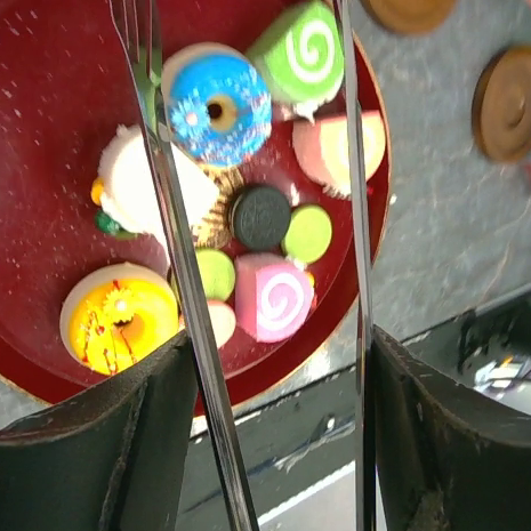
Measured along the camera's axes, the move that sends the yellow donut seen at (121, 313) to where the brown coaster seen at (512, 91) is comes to 31 centimeters right, 20 centimeters up and 17 centimeters forward.
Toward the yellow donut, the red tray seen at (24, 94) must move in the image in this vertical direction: down.
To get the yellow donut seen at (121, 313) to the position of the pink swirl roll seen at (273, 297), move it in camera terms 8 centimeters right, 1 centimeter up and 5 centimeters forward.
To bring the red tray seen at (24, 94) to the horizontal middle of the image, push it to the right.
